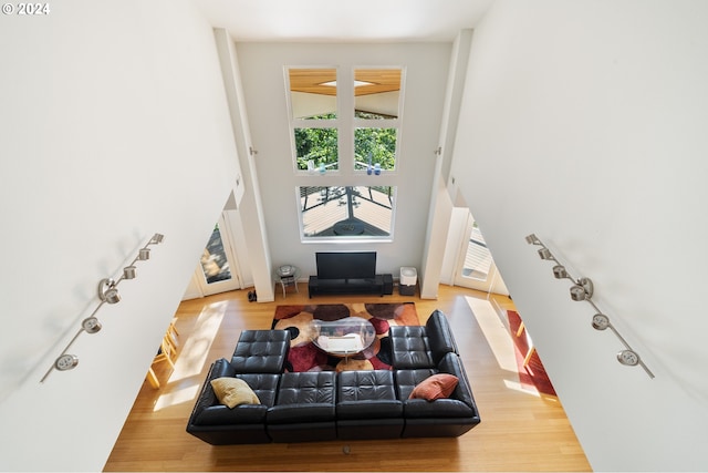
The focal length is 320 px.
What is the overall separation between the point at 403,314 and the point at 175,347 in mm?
4106

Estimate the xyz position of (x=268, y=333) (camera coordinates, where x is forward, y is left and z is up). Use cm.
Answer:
(513, 139, -158)

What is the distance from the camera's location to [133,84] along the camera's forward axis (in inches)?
82.4

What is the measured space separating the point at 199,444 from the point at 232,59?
5.06 metres

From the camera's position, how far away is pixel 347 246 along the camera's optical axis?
6.74m

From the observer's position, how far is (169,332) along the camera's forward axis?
5.24 metres

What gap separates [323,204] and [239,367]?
3.32m

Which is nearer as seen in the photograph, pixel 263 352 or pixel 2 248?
pixel 2 248

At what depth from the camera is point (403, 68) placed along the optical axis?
494 centimetres

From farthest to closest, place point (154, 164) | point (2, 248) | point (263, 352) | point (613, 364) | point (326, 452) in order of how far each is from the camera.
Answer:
point (263, 352) > point (326, 452) > point (154, 164) > point (613, 364) > point (2, 248)

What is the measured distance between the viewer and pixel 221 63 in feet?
13.8

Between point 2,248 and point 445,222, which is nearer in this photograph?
point 2,248

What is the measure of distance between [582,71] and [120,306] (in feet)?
9.92

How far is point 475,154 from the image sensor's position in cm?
381

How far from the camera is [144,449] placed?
13.0ft

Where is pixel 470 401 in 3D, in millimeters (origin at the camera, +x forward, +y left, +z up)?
(3680, -1355, -1914)

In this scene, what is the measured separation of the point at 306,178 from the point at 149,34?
142 inches

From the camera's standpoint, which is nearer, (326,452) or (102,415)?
(102,415)

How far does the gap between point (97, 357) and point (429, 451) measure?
3.80 metres

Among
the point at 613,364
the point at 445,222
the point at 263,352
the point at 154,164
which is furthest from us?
the point at 445,222

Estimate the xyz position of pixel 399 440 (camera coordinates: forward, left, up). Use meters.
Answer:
(4.03, -0.58, -2.59)

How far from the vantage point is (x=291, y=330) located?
5.86 m

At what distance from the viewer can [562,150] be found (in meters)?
1.99
